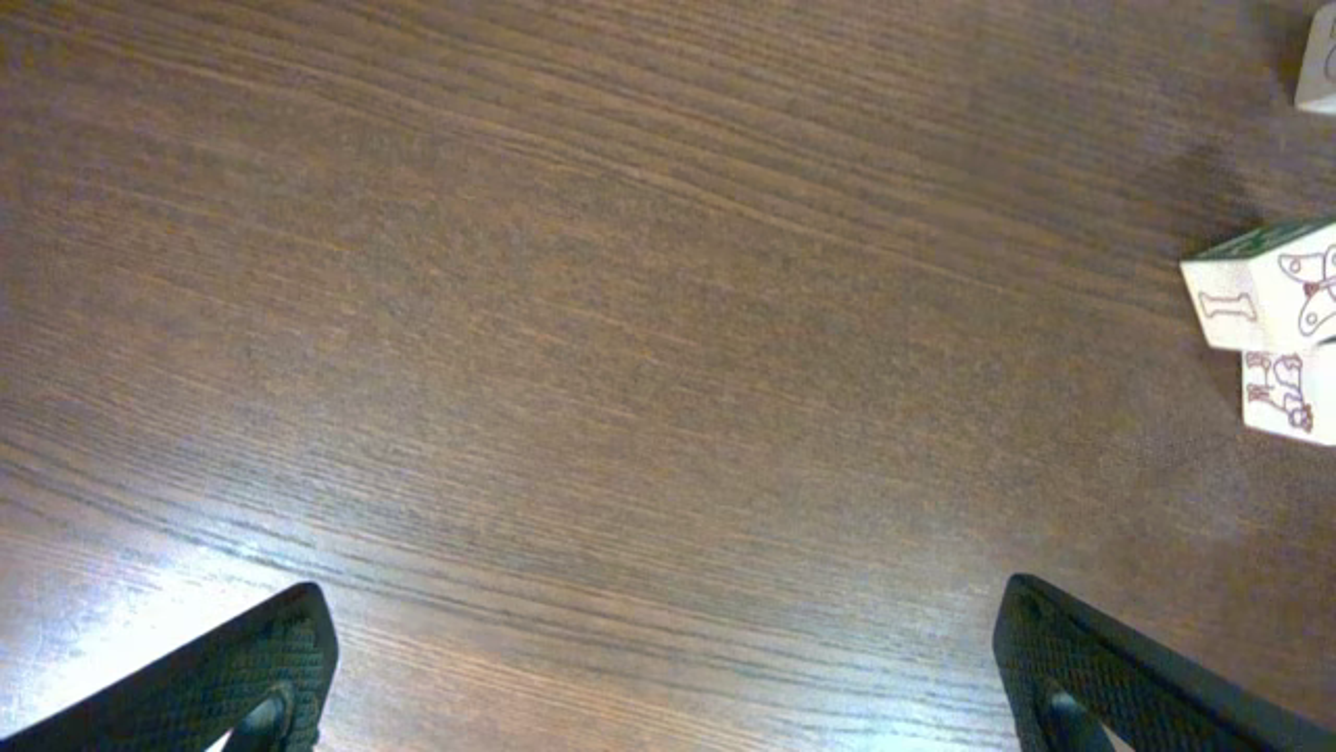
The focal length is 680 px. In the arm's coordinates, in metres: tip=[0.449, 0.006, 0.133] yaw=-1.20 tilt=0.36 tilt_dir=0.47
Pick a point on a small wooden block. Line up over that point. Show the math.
Small wooden block: pixel (1286, 377)
Going straight down, the gripper lands at: (682, 434)
Error right in the image ~ 0.186 m
Error up in the image ~ 0.025 m
Image right, in the arm's axes = (cos(yaw), sin(yaw)) = (cos(-1.20), sin(-1.20)) = (0.362, -0.932)
Image up, in the arm's axes = (-sin(yaw), cos(yaw)) = (0.932, 0.362)
Move = error right * image right + error up * image up = 0.186 * (0.362, -0.932) + 0.025 * (0.932, 0.362) = (0.091, -0.164) m
New position = tip + move = (0.449, 0.006) + (0.091, -0.164) = (0.540, -0.158) m
Length of the move = sqrt(0.091**2 + (-0.164)**2) = 0.188 m
Lined up already (within 0.02 m)? 0.188 >= 0.02, so no
